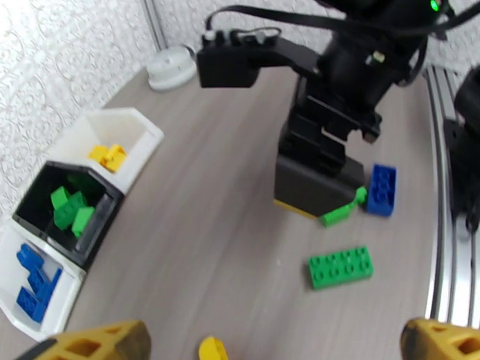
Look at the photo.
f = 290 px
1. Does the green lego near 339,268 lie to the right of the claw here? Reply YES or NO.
YES
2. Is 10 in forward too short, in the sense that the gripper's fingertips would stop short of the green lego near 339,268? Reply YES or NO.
NO
